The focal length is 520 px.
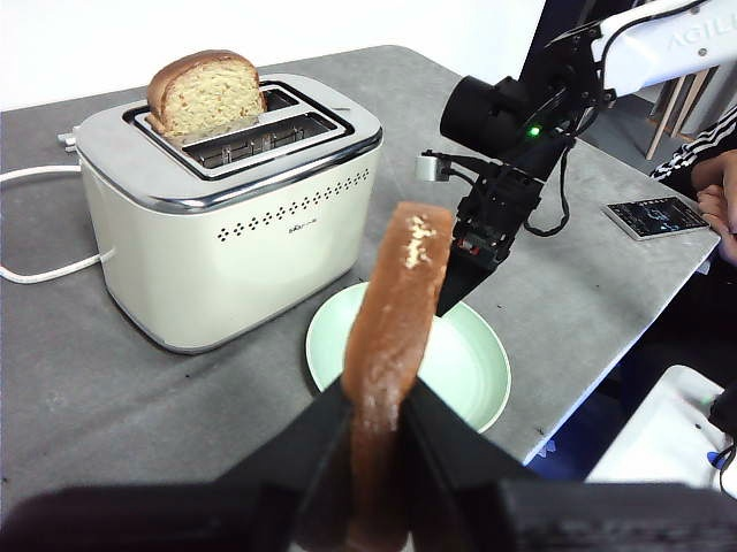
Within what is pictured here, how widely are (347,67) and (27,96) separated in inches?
22.10

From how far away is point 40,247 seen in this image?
0.551 m

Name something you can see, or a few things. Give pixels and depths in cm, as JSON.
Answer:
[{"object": "bread", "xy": [392, 346], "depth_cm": 10.8}]

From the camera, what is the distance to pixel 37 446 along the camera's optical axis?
15.77 inches

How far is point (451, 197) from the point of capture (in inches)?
30.01

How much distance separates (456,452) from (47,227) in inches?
24.39

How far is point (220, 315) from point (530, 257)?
1.364 ft

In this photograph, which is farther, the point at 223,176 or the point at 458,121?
the point at 458,121

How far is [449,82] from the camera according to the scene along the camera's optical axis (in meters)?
1.082

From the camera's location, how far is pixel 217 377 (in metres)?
0.472

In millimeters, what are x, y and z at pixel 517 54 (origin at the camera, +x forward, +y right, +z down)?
(1638, 438, -694)

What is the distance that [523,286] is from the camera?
2.110 ft

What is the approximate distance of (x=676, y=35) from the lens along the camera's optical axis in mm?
370

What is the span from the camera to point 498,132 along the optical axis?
1.394 ft

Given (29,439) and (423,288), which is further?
(29,439)

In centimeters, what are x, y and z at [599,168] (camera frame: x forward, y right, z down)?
(91.3, 38.6, -18.8)

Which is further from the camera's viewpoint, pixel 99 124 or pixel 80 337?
pixel 80 337
